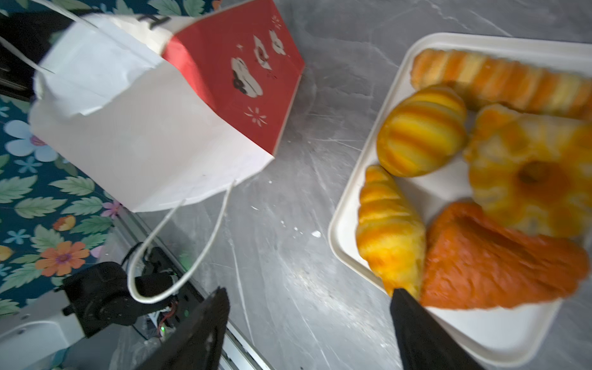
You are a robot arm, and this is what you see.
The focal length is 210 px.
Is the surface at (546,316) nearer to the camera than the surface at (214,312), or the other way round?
The surface at (214,312) is nearer.
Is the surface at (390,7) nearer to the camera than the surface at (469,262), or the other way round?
The surface at (469,262) is nearer.
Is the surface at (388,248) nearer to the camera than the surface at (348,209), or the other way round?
The surface at (388,248) is nearer.
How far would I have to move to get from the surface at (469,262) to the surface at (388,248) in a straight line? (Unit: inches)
3 inches or so.
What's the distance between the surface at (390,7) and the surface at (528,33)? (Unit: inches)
About 7 inches apart.
